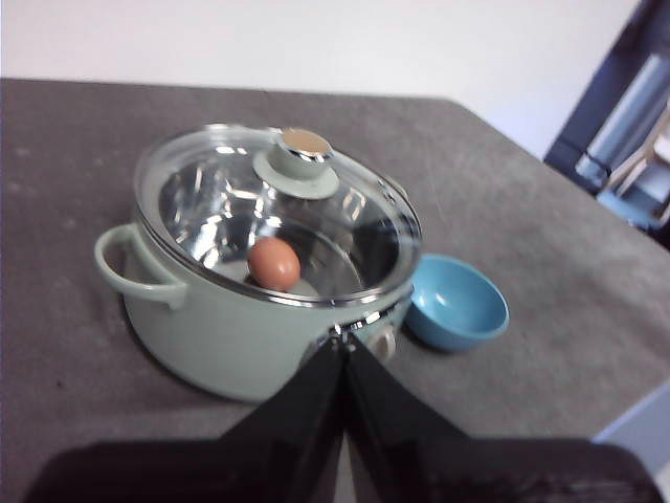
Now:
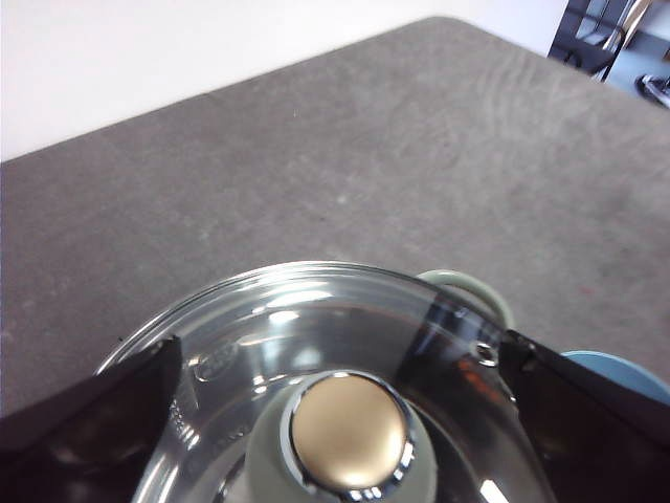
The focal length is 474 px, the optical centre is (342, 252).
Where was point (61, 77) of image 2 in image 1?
[176, 41]
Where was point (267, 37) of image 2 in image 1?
[317, 67]
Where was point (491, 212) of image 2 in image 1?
[435, 207]
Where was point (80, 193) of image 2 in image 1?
[163, 112]
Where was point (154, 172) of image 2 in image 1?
[215, 117]
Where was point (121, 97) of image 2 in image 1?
[207, 70]
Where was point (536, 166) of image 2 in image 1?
[479, 195]
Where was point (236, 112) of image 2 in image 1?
[280, 105]
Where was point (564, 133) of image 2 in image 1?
[508, 186]
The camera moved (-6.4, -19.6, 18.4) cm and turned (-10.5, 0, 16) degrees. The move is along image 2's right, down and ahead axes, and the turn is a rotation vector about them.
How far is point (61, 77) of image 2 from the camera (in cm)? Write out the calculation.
In image 1: (176, 41)
Lens distortion: small
Without the rotation = (176, 41) rotated by (10.5, 0, -16) degrees = (90, -10)
Shift in y = -10 - 77 = -87 px
Pixels from centre = -10 - 252 = -262 px
Depth = (focal length × move down - pixels from centre × move ahead) / shift = (474 × (-19.6) - (-262) × 18.4) / (-87) = (-9290.4 - (-4820.8)) / (-87) = -4469.6 / (-87) = 51.4 cm
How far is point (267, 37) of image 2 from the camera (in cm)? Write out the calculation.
In image 1: (317, 67)
Lens distortion: small
Without the rotation = (317, 67) rotated by (10.5, 0, -16) degrees = (247, -25)
Shift in y = -25 - 37 = -62 px
Pixels from centre = -25 - 252 = -277 px
Depth = (focal length × move down - pixels from centre × move ahead) / shift = (474 × (-19.6) - (-277) × 18.4) / (-62) = (-9290.4 - (-5096.8)) / (-62) = -4193.6 / (-62) = 67.6 cm
